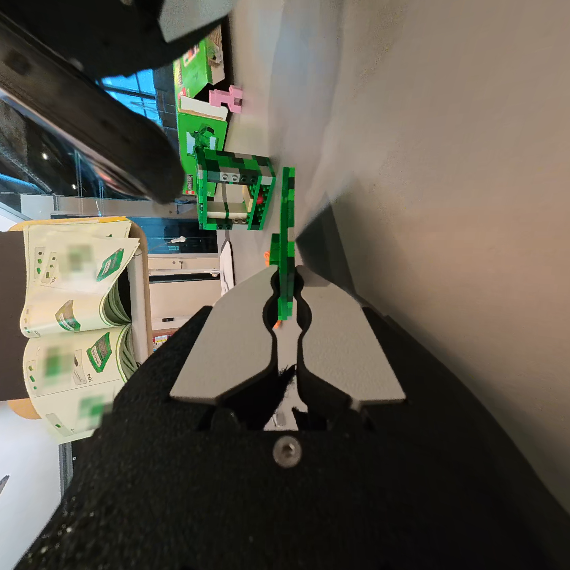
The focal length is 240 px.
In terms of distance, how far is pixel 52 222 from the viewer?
1.372 ft

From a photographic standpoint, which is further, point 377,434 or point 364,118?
point 364,118

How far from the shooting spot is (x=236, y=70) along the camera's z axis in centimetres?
31.9

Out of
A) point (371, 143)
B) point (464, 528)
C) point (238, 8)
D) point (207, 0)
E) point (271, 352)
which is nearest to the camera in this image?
point (464, 528)

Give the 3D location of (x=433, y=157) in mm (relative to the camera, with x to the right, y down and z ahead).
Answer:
(49, -42, 80)

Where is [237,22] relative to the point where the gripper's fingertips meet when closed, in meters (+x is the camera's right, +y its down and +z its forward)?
(-0.061, -0.323, 0.159)

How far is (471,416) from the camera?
7.3 centimetres

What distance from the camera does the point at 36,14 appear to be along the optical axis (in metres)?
0.100

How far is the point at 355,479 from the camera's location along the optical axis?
0.046 m

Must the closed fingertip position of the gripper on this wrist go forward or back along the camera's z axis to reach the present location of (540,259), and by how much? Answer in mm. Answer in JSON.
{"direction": "back", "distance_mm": 87}

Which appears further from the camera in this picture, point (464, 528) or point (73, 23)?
point (73, 23)

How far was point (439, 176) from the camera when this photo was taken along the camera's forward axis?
0.257 ft

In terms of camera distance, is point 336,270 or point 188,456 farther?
point 336,270

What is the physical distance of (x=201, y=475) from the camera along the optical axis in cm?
4.6

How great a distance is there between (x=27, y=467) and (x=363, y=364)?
466.8 cm

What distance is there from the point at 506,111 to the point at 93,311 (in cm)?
45.2

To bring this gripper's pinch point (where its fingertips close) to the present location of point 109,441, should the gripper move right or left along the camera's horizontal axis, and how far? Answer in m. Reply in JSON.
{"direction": "left", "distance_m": 0.040}

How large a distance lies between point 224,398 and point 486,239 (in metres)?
0.084

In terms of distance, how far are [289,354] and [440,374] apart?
0.457ft

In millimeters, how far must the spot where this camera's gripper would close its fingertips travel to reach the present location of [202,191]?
116

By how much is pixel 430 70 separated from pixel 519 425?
4.31 inches

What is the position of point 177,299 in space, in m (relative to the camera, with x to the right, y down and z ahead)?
(-1.620, 0.213, 3.619)

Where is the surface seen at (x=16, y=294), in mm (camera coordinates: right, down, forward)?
(-460, 17, 409)

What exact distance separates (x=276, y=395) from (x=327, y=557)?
0.217m

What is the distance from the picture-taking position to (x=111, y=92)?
4045 mm

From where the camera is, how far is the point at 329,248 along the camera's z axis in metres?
0.141

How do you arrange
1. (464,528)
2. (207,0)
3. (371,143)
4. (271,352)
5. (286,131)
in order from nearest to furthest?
(464,528)
(271,352)
(371,143)
(207,0)
(286,131)
